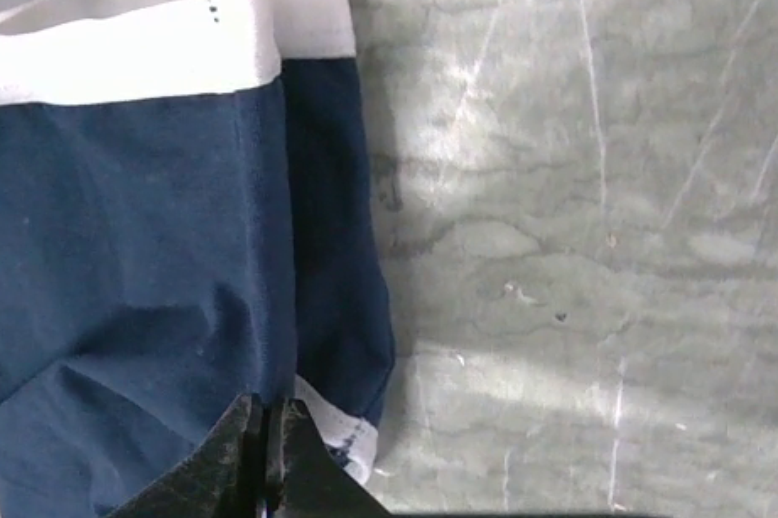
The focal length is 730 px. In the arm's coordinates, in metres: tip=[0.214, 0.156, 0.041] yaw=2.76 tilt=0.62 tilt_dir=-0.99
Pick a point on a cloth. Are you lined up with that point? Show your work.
Cloth: pixel (127, 199)
Where the gripper would land if it went straight down: (317, 367)
Offset right in the picture ≈ -0.052 m
Offset up in the picture ≈ 0.029 m
Picture right, in the arm's axes = (cos(yaw), sin(yaw)) = (cos(2.76), sin(2.76)) = (-0.928, 0.372)
Picture up, in the arm's axes = (-sin(yaw), cos(yaw)) = (-0.372, -0.928)
Move = offset right × picture right + offset up × picture up = -0.052 × (-0.928, 0.372) + 0.029 × (-0.372, -0.928) = (0.037, -0.046) m
New position = tip + move = (0.214, 0.156) + (0.037, -0.046) = (0.251, 0.110) m
Distance to move = √(0.037² + (-0.046)²) = 0.059 m
Lined up (within 0.02 m)? 0.059 ≥ 0.02, so no
